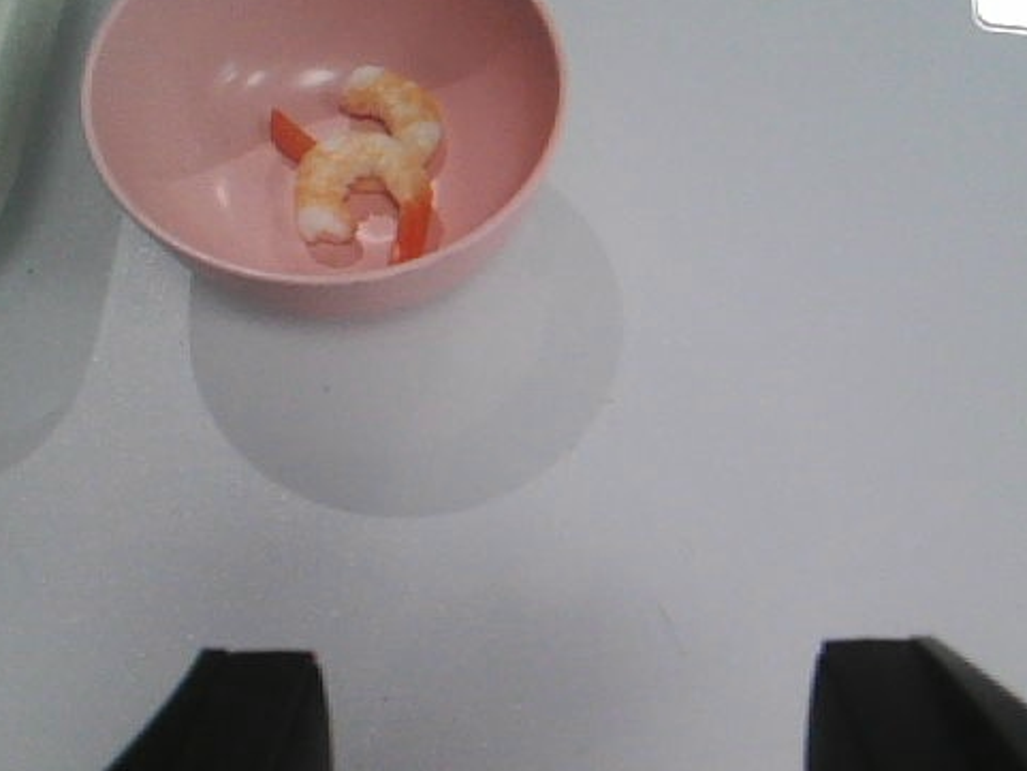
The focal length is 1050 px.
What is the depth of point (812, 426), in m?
0.332
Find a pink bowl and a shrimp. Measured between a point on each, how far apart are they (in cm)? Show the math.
Pink bowl: pixel (220, 37), depth ~ 32.9 cm
Shrimp: pixel (381, 95), depth ~ 34.5 cm
Gap across the image ~ 4.9 cm
Depth gap = 34.5 - 32.9 = 1.6 cm
Distance = sqrt(gap across the image**2 + depth gap**2) = sqrt(4.9**2 + 1.6**2) = 5.2 cm
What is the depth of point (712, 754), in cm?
29.0
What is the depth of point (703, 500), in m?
0.319
